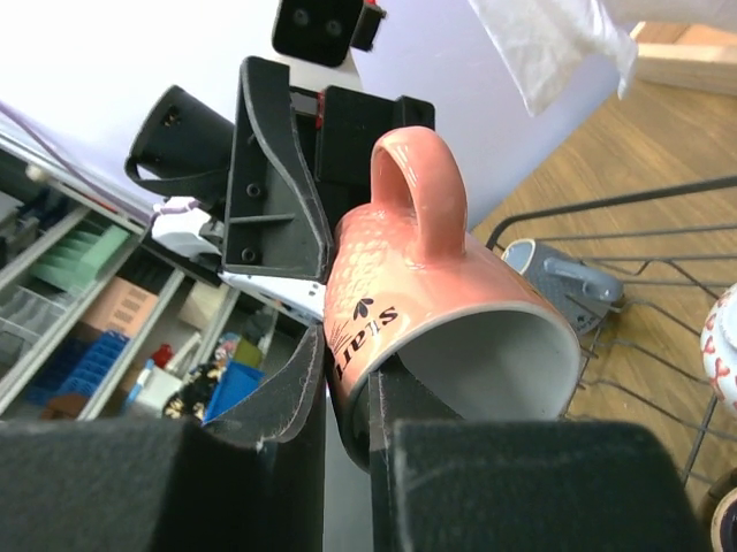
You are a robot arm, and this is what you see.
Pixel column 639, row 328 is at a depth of 15.5 inches.
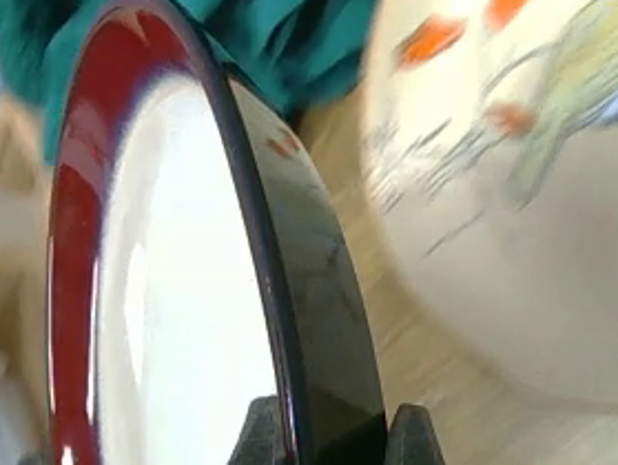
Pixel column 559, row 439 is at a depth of 12.8 inches.
